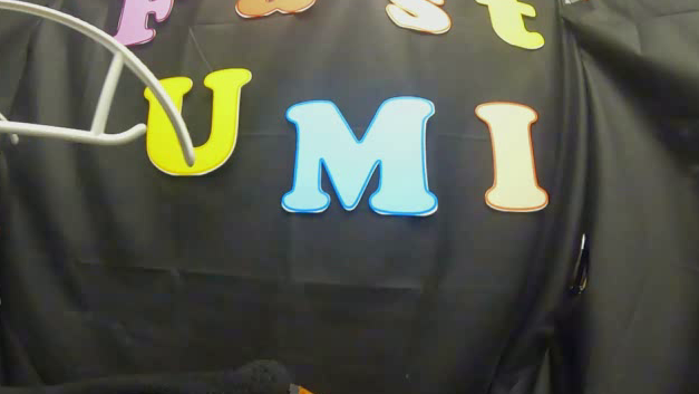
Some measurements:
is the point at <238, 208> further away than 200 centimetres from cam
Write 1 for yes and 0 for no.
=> 0
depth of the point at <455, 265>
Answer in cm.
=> about 75.5 centimetres
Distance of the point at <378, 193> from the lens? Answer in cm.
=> about 77.3 centimetres
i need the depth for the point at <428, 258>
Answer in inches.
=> about 29.8 inches
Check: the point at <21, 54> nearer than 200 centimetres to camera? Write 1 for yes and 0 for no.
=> 1
